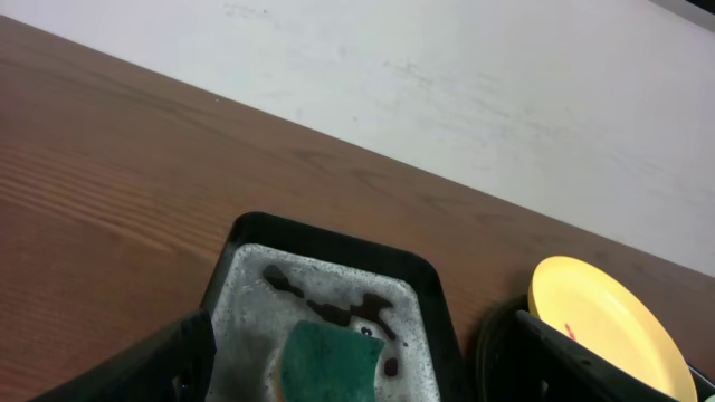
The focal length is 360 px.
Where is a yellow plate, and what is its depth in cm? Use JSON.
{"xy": [582, 302], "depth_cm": 42.0}
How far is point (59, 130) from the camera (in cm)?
36.4
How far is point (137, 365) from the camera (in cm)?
6.4
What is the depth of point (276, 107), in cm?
57.5
